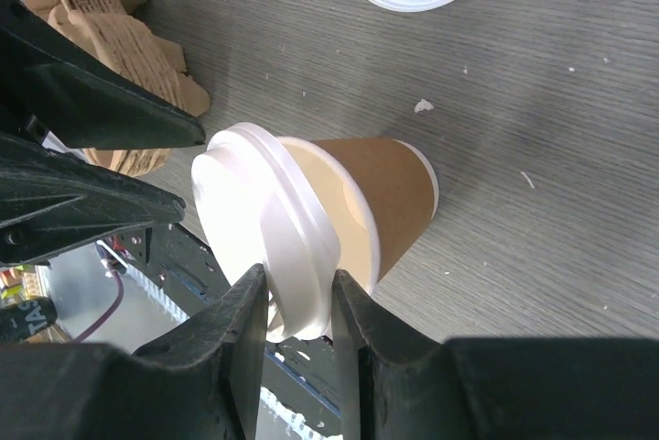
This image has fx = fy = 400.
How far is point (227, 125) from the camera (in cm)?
31.6
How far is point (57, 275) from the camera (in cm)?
73.6
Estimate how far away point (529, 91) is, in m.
0.18
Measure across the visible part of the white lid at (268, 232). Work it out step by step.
Physical size ≈ 8.7 cm
Edge pixels: (216, 133), (322, 334)
Size in pixels = √((322 - 216)² + (334 - 133)²) = 227 px
